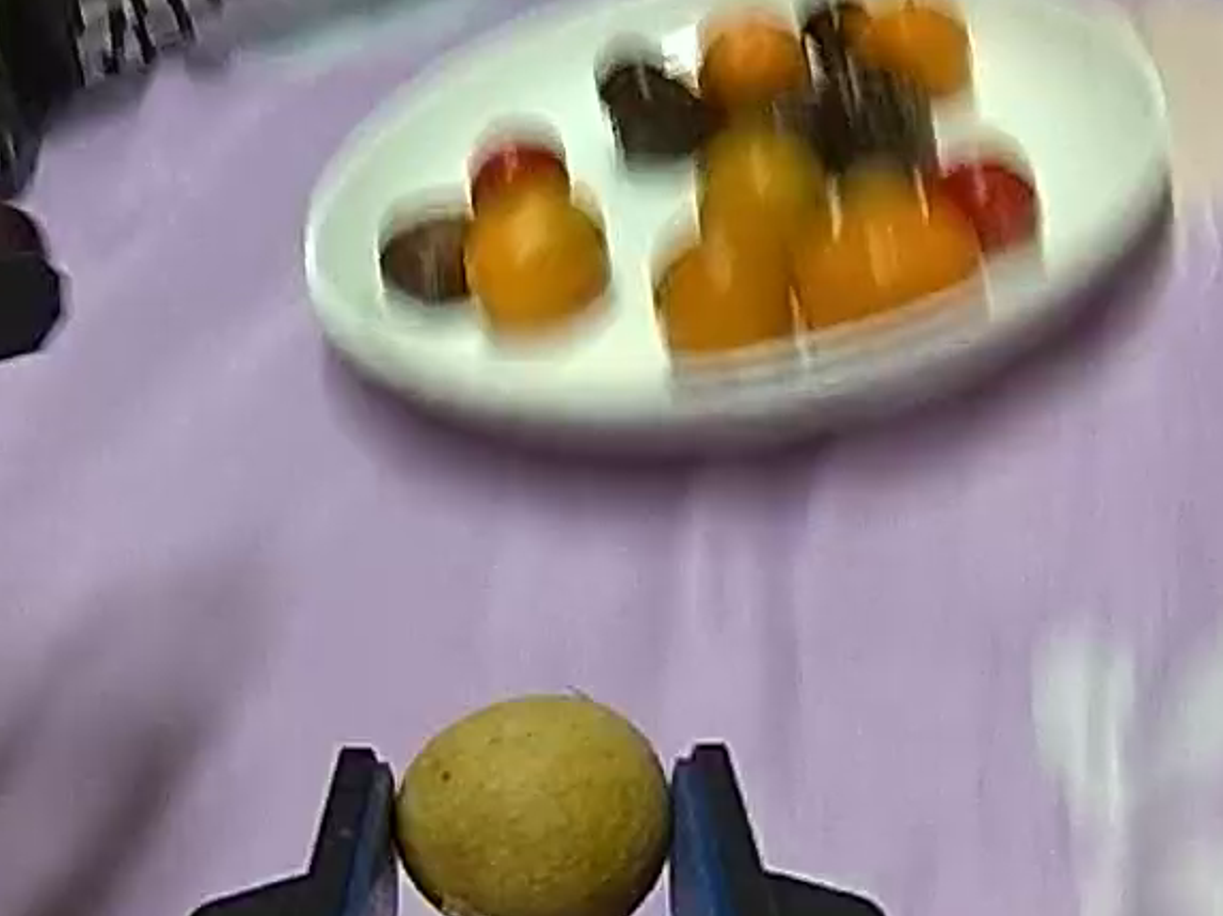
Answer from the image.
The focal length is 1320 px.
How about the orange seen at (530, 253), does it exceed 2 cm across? Yes
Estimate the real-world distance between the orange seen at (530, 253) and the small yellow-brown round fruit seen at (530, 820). 24.9 cm
